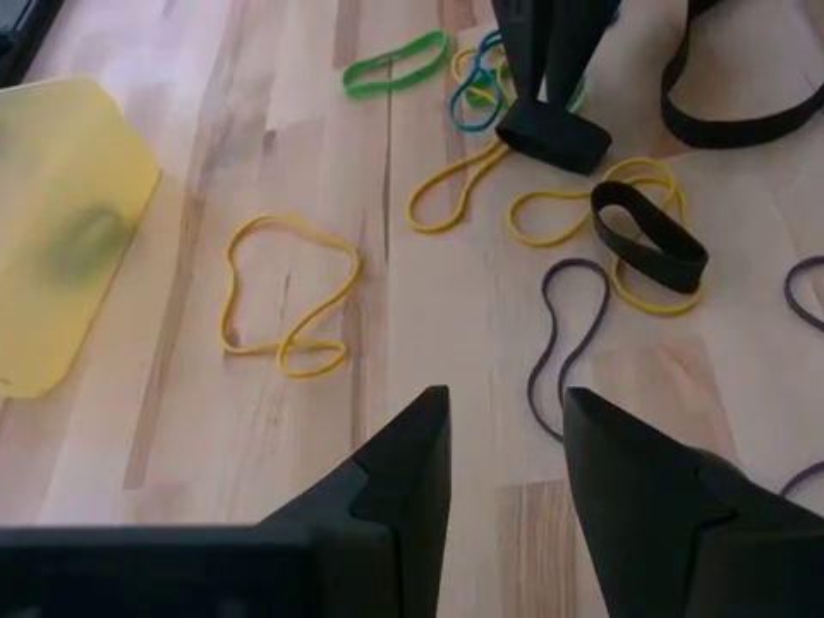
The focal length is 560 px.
Does aligning the hand with the black strip at <672, 265> involve moving right?
Answer:
yes
Does aligning the hand with the yellow bin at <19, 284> involve moving right?
Answer:
no
Along the approach vector, what's the offset from the TCP to the black strip at <672, 265>, in m?
Answer:
0.11 m
What's the distance from my viewpoint to the yellow bin, in m?
Answer:
0.27 m
